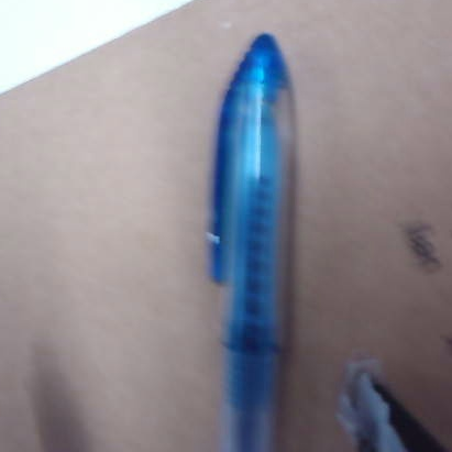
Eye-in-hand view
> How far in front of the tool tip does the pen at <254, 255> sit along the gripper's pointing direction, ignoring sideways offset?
About 2.7 cm.
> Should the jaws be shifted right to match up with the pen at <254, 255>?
Yes.
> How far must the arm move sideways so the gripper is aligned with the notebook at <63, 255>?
Left 2.9 cm.
